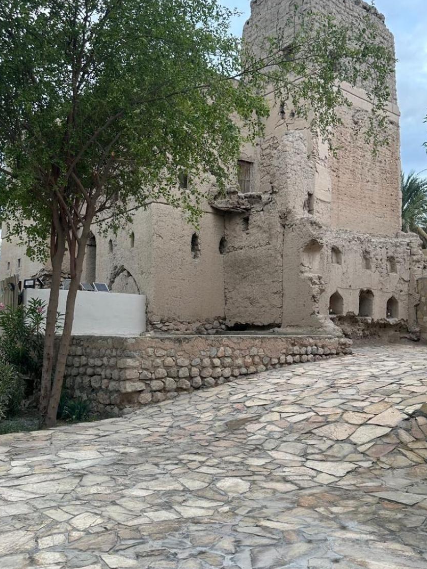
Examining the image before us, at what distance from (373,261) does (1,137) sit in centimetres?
1109

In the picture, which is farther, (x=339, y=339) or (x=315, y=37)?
(x=339, y=339)

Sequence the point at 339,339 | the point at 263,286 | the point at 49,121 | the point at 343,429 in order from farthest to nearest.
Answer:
the point at 263,286 > the point at 339,339 > the point at 49,121 > the point at 343,429

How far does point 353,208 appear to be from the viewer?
18.1m

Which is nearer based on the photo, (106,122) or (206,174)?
(106,122)

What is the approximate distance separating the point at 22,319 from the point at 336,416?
6.34 m

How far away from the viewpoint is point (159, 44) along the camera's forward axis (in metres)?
8.45

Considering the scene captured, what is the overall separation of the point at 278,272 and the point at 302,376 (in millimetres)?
6066

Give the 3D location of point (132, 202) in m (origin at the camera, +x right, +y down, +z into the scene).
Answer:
(-2.22, -2.26, 15.93)

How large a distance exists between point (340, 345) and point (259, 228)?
4885 millimetres

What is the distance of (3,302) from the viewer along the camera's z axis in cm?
1420

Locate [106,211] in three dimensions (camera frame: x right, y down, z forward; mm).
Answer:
(-3585, -2465, 19574)

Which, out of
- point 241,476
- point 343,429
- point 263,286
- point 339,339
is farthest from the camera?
point 263,286

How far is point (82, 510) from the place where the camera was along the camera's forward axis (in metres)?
4.59

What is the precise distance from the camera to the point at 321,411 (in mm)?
7724

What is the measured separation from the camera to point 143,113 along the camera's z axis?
338 inches

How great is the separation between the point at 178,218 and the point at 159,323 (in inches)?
123

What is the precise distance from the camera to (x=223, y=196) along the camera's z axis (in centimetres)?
1683

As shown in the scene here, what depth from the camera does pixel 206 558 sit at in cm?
358

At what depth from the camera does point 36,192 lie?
9.48m

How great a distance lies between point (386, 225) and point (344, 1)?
721 centimetres

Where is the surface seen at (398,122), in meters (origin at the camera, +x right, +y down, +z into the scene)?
(6.52, -5.72, 19.97)

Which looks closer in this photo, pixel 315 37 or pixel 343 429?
pixel 343 429
